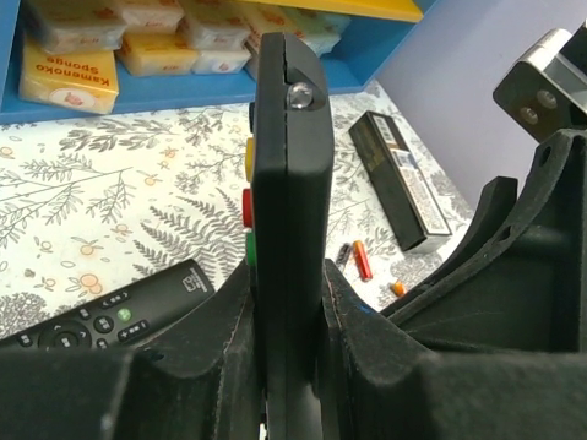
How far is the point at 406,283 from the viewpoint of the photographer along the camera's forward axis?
516 mm

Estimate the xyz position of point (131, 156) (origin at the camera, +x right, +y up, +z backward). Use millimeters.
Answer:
(-138, 55, -411)

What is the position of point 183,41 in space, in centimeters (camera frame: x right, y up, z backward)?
(-10.8, 17.6, -46.9)

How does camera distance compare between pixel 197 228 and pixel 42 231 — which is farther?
pixel 197 228

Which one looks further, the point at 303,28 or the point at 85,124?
the point at 303,28

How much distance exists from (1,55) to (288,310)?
0.313m

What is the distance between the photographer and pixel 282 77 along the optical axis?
0.088 metres

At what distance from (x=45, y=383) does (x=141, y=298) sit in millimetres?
311

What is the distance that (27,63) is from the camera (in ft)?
1.166

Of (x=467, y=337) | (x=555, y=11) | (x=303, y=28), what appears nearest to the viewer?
(x=467, y=337)

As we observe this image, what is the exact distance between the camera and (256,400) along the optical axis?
9.1cm

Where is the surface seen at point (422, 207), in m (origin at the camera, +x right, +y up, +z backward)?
(0.146, 0.014, -0.543)

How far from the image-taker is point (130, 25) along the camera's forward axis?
42.2cm

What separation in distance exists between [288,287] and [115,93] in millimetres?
354

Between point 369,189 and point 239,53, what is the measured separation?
0.711 ft

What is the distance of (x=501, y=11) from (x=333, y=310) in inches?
27.53

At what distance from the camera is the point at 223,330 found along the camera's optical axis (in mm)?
88

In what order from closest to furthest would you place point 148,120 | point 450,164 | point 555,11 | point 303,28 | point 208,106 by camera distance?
1. point 148,120
2. point 208,106
3. point 303,28
4. point 555,11
5. point 450,164

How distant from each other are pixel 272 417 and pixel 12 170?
318 mm

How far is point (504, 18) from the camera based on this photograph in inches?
25.91

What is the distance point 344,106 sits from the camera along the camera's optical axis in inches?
26.10

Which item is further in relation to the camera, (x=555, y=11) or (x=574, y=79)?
(x=555, y=11)

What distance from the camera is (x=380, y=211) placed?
567 millimetres
